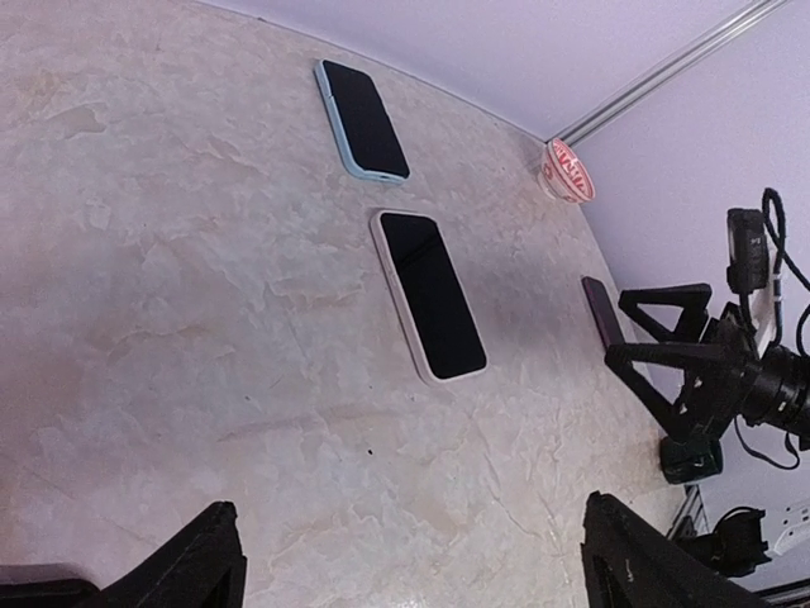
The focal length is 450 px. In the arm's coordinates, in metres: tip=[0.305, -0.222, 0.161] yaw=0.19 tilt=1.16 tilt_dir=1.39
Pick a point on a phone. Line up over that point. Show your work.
Phone: at (370, 148)
Spot straight below the gripper: (217, 532)
Error right in the image ≈ 0.071 m
Error up in the image ≈ 0.326 m
Image right, in the arm's axes = (cos(yaw), sin(yaw)) = (cos(0.19), sin(0.19)) = (0.982, 0.189)
Image up, in the arm's axes = (-sin(yaw), cos(yaw)) = (-0.189, 0.982)
Move = error right · image right + error up · image up = 0.071 · (0.982, 0.189) + 0.326 · (-0.189, 0.982) = (0.008, 0.334) m
New position = tip + move = (0.305, -0.222) + (0.008, 0.334) = (0.313, 0.112) m
Length of the move = √(0.008² + 0.334²) = 0.334 m
Already lined up (within 0.02 m)? 0.334 ≥ 0.02, so no
